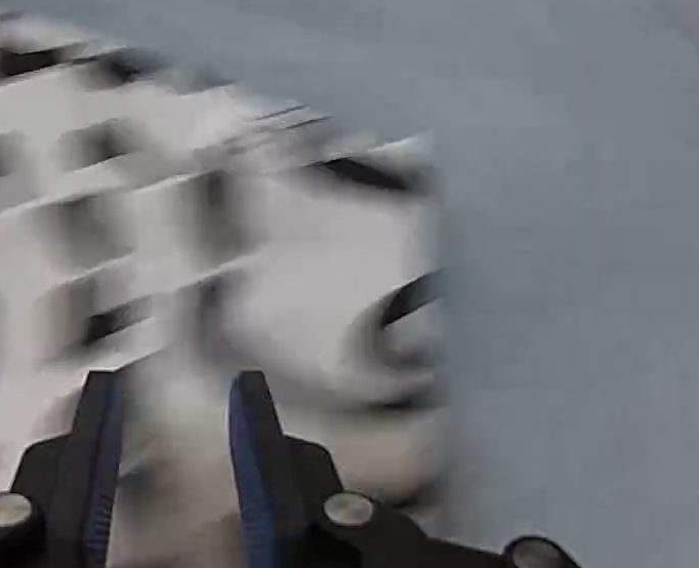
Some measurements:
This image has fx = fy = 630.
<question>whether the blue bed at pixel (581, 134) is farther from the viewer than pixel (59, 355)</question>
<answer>yep</answer>
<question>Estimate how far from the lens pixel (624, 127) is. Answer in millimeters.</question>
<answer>251 millimeters</answer>
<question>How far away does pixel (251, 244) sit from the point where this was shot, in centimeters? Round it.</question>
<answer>19 centimeters</answer>
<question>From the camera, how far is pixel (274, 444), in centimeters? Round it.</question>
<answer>10 centimeters</answer>
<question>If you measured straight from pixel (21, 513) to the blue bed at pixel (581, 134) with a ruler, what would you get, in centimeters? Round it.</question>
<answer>24 centimeters</answer>
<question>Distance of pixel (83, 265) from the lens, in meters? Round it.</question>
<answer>0.18 meters</answer>
